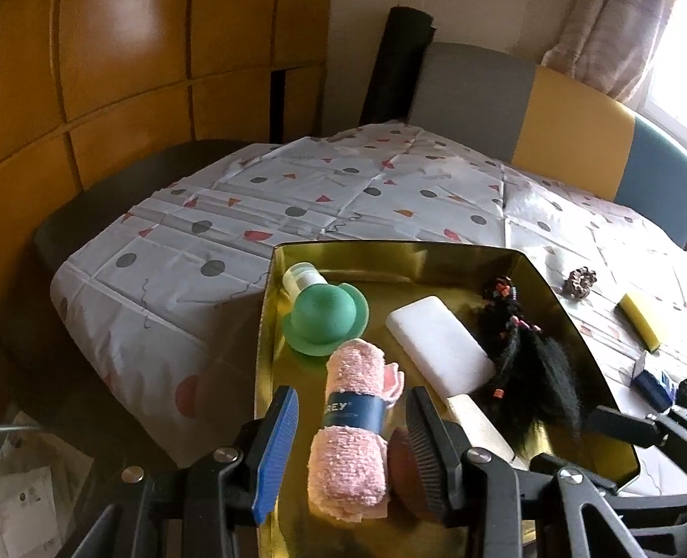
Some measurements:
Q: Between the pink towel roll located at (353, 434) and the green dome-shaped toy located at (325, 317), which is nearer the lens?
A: The pink towel roll
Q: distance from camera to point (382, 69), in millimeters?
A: 1010 millimetres
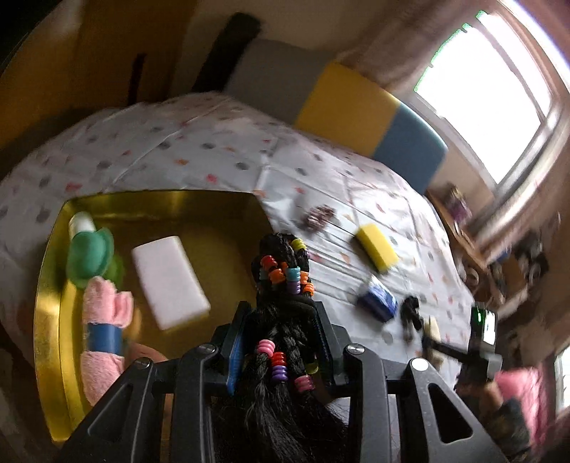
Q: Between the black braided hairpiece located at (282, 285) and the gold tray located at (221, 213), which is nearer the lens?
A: The black braided hairpiece
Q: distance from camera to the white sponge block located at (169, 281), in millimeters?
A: 204 millimetres
